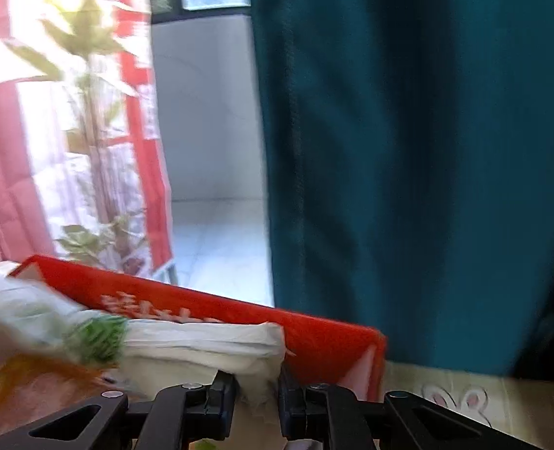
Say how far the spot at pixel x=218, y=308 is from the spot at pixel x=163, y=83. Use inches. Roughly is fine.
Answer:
Around 72 in.
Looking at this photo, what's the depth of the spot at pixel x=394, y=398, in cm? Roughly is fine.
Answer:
It's 8 cm away.
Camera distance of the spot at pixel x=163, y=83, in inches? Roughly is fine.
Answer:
About 70 in from the camera.
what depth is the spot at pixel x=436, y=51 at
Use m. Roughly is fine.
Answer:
Somewhere near 0.22 m.
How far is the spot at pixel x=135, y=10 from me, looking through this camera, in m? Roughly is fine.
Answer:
About 0.74 m.
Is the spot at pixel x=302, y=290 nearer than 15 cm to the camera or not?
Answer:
no
